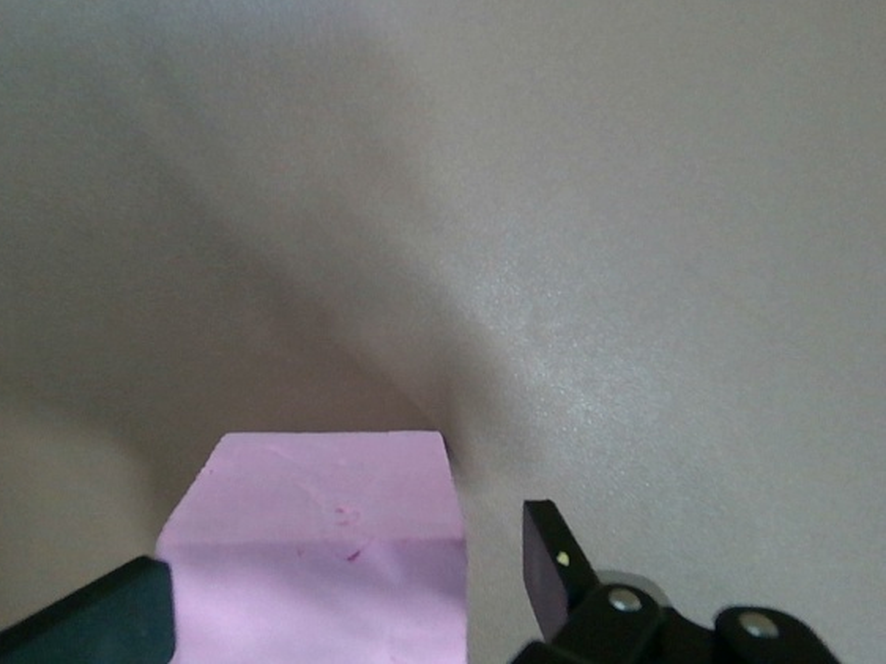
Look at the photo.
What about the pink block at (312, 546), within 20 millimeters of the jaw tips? no
